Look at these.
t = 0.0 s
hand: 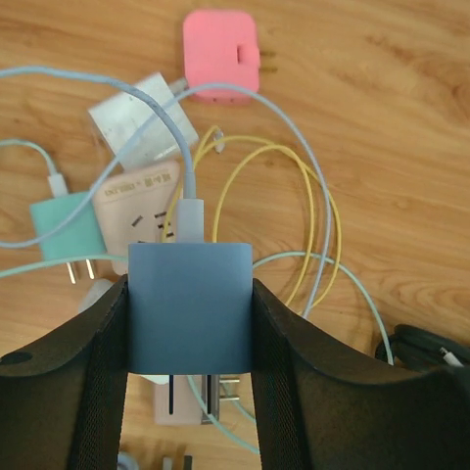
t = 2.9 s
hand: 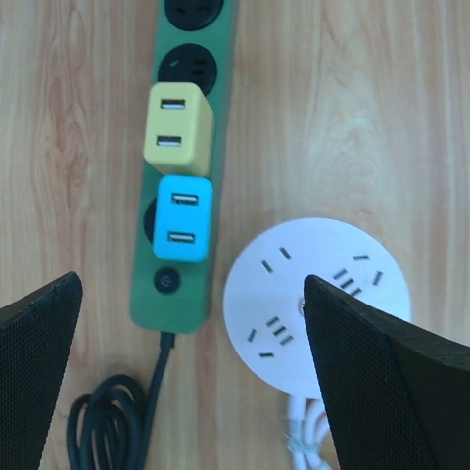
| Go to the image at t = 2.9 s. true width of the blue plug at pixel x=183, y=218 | 0.03 m |
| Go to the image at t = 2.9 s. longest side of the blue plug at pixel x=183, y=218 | 0.04 m |
